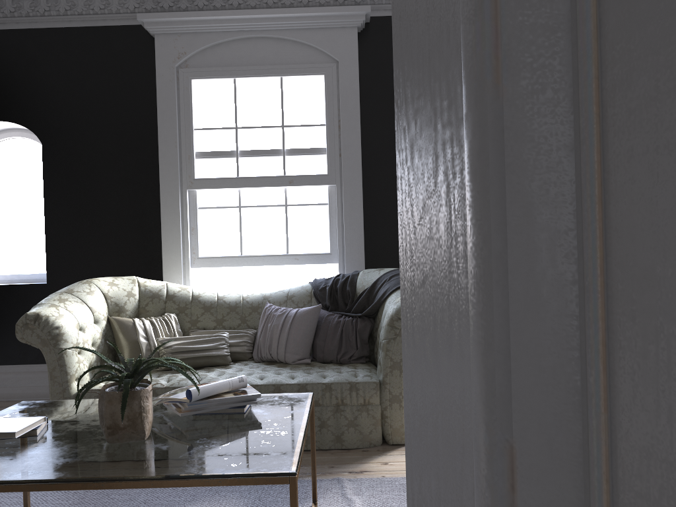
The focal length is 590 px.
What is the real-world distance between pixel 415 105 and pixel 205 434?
7.10 feet

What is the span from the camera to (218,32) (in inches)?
209

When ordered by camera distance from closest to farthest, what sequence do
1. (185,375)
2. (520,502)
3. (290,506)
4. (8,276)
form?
(520,502) → (290,506) → (185,375) → (8,276)

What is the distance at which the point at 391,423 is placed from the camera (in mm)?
3788

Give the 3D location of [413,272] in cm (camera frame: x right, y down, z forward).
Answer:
(3, 0, 27)

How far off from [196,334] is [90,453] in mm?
2604

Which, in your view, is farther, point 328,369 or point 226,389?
point 328,369

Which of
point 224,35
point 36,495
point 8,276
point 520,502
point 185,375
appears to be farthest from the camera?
point 8,276

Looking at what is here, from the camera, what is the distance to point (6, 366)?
548 cm

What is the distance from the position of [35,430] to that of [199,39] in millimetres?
4050

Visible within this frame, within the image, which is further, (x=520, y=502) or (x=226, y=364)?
(x=226, y=364)

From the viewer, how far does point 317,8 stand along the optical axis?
519 cm

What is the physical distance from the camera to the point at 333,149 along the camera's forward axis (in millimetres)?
5335

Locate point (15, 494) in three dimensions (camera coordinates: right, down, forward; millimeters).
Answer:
(-1741, 1236, 3160)

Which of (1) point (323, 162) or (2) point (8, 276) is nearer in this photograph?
(1) point (323, 162)

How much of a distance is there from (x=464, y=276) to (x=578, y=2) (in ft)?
0.32

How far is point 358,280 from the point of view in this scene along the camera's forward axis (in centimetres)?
467

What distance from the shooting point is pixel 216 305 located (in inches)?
189

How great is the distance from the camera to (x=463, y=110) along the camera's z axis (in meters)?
0.21

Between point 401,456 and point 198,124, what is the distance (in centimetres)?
347

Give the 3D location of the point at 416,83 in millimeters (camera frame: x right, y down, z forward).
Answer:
(34, -79, 256)

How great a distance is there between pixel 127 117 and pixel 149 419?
13.1ft

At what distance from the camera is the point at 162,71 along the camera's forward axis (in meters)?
5.31
